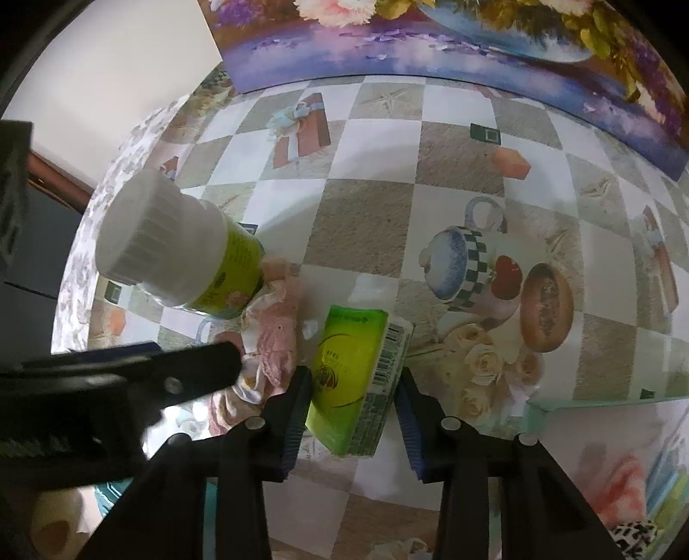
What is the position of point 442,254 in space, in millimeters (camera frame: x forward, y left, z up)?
(147, -55, 29)

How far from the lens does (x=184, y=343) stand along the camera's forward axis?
17.6cm

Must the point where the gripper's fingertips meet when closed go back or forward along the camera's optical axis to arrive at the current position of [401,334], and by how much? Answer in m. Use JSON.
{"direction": "back", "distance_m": 0.024}

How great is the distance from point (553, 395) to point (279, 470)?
0.490 feet

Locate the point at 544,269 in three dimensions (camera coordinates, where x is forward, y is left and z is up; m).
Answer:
(0.129, -0.120, 0.021)

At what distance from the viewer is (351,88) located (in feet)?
0.64

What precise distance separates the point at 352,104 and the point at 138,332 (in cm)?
28.8

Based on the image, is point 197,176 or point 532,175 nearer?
point 532,175

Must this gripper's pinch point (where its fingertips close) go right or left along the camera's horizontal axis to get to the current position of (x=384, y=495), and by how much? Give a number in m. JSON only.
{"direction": "right", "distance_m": 0.020}

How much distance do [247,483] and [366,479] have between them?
0.10m

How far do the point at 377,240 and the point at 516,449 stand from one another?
132 mm

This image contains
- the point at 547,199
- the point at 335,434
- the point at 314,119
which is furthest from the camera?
the point at 314,119

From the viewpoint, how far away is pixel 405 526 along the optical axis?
0.386 feet

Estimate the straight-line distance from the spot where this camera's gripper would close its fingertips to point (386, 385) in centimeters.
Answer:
2.8

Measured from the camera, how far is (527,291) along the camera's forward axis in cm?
13.0

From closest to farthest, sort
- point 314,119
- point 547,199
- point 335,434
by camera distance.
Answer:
point 335,434 → point 547,199 → point 314,119

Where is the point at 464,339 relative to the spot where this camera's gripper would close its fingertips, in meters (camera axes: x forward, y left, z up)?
(0.006, -0.063, 0.017)

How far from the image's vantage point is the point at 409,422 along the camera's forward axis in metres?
0.09

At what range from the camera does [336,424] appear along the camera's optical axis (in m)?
0.10

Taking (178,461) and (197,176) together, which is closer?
(178,461)

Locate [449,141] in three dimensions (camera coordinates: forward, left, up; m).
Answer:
(0.160, -0.074, 0.120)

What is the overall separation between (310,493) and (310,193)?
20.3cm

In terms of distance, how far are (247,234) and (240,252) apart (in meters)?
0.02

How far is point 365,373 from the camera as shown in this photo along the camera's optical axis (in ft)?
0.33

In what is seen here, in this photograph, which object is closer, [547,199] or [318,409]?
[318,409]

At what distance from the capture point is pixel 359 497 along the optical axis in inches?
5.06

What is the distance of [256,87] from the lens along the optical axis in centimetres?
22.6
